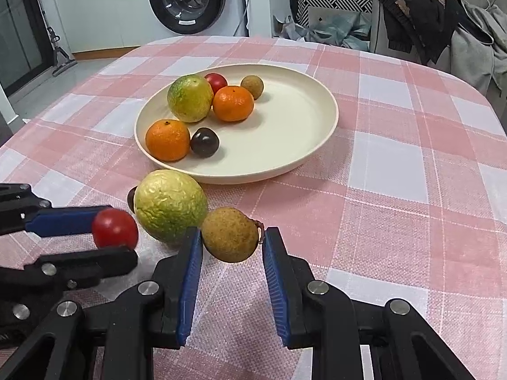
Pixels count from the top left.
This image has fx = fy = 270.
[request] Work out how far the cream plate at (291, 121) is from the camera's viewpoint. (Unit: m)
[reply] ~0.265 metres
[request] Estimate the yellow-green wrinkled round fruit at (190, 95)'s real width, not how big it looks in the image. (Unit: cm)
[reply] ~4.4 centimetres
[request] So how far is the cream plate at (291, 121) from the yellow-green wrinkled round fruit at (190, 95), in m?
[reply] ~0.102 metres
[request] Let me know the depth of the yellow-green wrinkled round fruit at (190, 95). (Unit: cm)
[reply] ~25.2 centimetres
